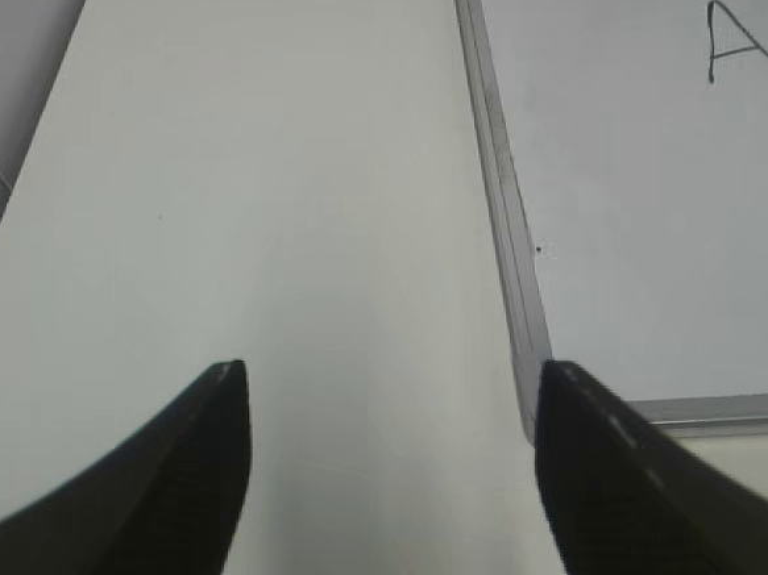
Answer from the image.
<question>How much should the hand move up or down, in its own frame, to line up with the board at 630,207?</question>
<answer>Down by 4.6 centimeters.</answer>
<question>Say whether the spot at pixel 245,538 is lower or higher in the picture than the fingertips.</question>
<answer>Lower.</answer>
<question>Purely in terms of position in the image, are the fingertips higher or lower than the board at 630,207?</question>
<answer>Lower.</answer>
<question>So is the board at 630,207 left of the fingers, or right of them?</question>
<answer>Right.</answer>
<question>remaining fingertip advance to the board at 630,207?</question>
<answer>27.5 centimeters.</answer>
